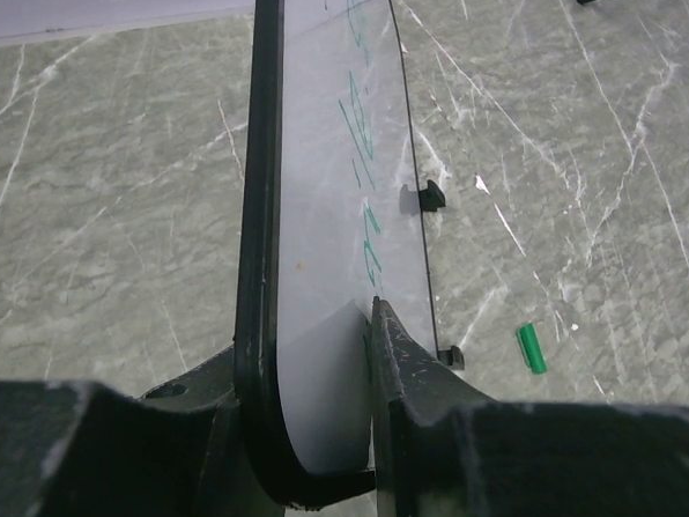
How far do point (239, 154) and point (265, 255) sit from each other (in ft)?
1.184

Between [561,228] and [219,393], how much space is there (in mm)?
442

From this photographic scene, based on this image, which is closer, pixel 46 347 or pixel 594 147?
pixel 46 347

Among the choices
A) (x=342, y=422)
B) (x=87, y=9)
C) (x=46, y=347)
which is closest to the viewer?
(x=342, y=422)

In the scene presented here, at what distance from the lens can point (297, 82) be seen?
12.4 centimetres

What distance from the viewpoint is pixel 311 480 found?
0.093 m

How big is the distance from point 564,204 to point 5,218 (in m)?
0.513

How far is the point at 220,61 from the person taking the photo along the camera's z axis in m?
0.476

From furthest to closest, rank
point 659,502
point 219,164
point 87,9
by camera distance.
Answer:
point 87,9 > point 219,164 > point 659,502

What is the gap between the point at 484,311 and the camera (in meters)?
0.395

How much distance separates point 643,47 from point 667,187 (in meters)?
0.227

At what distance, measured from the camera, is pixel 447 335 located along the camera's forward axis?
1.252 ft

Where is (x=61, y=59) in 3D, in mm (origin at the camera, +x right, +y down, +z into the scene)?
(-282, -198, 451)

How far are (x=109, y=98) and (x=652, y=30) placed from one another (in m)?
0.689

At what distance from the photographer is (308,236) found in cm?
11.5

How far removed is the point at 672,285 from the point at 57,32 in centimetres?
67.0

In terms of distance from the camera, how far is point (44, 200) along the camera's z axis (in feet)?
1.267

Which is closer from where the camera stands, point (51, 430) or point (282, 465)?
point (51, 430)

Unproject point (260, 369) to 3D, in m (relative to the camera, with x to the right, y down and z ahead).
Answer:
(-0.016, 0.021, 0.085)

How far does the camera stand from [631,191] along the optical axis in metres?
0.476

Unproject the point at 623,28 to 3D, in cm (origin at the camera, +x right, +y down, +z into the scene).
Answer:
(37.7, -31.1, 59.6)

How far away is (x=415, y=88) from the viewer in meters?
0.498

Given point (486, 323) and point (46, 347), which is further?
point (486, 323)
